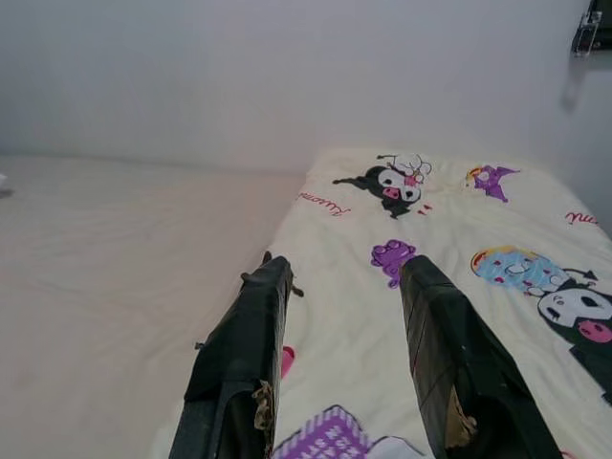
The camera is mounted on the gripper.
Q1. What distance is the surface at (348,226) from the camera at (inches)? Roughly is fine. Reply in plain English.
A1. It's roughly 31 in from the lens.

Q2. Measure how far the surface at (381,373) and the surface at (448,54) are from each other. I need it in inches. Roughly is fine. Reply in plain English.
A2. Around 29 in, point to point.

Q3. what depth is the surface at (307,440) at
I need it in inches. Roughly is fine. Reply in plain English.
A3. 16 in or so.

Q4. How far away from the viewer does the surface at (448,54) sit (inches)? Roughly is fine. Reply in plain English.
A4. It's 35 in away.

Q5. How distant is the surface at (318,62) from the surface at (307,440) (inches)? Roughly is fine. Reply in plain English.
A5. Estimated: 33 in.

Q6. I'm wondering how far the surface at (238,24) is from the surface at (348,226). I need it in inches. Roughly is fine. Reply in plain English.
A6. Best guess: 23 in.

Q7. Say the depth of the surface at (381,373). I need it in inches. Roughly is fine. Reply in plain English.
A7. 19 in from the camera.

